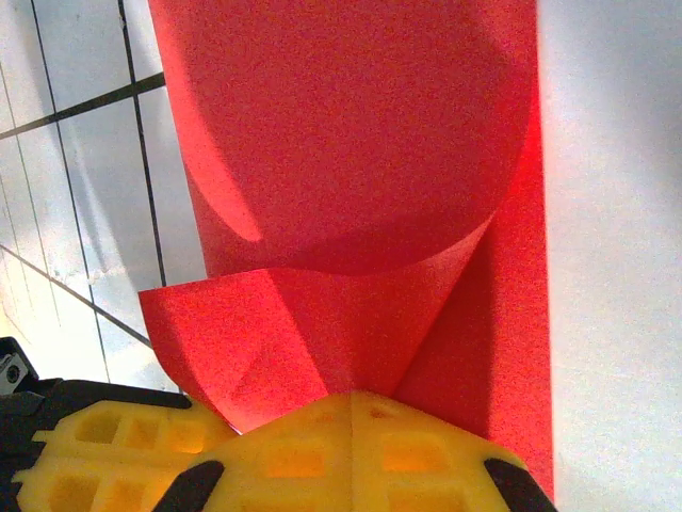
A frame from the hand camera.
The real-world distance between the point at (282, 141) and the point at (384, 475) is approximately 2.6 inches.
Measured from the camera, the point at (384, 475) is 2.4 inches away.
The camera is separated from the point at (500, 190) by 2.4 inches.
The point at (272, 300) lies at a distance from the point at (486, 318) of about 2.1 inches.
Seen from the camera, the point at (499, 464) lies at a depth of 2.4 inches.
